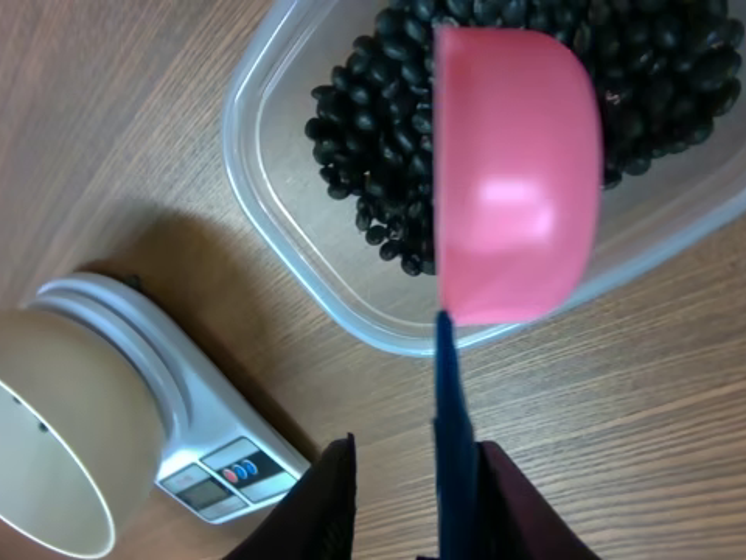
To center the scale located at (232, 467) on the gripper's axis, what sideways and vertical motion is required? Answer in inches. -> Lining up the fingers on the scale means moving them 5.2 in to the left and 7.9 in down.
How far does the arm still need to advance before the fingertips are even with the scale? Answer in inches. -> Ignoring sideways offset, the scale is ahead of the fingertips along the gripper's pointing direction by 7.8 in.
